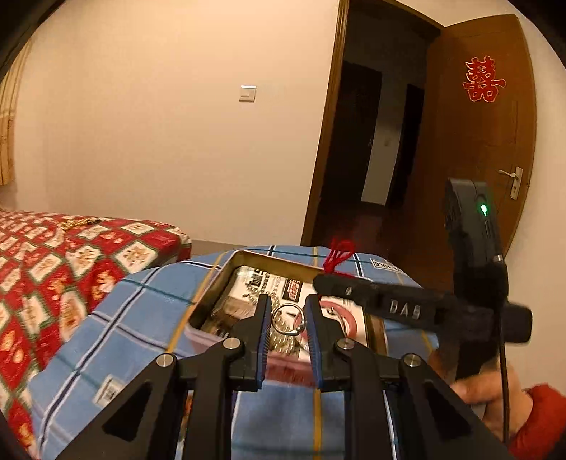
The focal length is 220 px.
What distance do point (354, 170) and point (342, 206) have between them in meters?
0.528

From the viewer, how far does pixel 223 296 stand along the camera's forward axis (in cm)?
27.0

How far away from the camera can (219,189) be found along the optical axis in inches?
49.92

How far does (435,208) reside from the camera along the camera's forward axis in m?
1.153

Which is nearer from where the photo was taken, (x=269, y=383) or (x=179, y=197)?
(x=269, y=383)

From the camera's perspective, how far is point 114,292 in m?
0.220

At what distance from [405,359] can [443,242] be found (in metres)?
1.336

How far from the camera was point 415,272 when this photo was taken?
4.323 feet

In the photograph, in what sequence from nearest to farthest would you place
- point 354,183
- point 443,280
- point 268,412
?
point 268,412, point 443,280, point 354,183

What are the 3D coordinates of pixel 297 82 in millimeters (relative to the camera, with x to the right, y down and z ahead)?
(77, -819, 1026)

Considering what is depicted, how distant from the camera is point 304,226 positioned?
1.399 metres

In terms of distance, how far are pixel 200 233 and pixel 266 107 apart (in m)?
0.884

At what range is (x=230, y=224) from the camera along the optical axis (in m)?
1.369

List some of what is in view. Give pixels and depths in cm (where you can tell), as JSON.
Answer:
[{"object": "blue plaid cloth", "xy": [147, 313], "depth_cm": 21.2}, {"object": "silver ring bangle", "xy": [288, 320]}, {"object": "open wooden door", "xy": [481, 133]}, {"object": "open metal tin", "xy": [247, 256], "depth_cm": 30.0}, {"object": "cord", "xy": [329, 266]}]

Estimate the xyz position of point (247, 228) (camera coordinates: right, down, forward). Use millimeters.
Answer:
(-226, -13, 1386)

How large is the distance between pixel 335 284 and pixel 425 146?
1.603m

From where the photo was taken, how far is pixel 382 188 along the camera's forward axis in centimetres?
290.4

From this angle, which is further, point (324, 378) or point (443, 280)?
point (443, 280)
